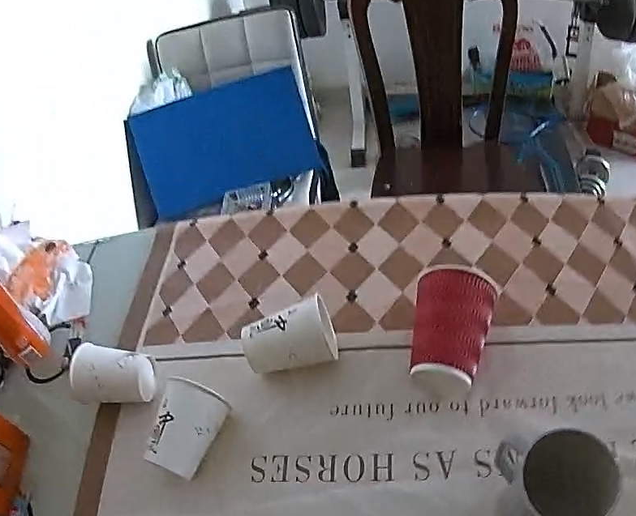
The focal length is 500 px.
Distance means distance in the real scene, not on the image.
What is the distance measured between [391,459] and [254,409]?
0.514ft

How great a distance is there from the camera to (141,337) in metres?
0.61

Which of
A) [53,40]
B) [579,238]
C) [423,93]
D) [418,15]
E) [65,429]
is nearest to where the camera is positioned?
[65,429]

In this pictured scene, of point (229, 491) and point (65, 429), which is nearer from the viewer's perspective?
point (229, 491)

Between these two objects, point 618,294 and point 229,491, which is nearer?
point 229,491

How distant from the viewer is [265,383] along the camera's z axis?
528 mm

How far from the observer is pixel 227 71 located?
1332 millimetres

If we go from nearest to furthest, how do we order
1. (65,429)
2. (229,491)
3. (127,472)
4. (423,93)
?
(229,491) → (127,472) → (65,429) → (423,93)

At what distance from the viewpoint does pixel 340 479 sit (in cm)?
43.5

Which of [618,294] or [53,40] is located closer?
[618,294]

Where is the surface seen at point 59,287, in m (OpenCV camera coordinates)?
(-0.399, 0.027, 0.701)

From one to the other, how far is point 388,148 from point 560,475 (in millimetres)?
1170

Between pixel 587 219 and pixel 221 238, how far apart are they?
0.52 meters

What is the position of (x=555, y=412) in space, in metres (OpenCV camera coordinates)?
(0.239, 0.146, 0.443)

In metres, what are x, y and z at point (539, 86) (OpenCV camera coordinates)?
(0.885, -0.763, 1.859)

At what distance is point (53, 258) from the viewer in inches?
27.81

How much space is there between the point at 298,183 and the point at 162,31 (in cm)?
68.3

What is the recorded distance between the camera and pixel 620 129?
186.7 cm

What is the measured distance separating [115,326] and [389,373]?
37.4 cm

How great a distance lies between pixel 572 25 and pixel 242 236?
1.94 meters

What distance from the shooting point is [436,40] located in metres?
1.19

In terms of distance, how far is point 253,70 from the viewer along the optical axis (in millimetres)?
1325

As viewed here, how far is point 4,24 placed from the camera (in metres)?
0.70
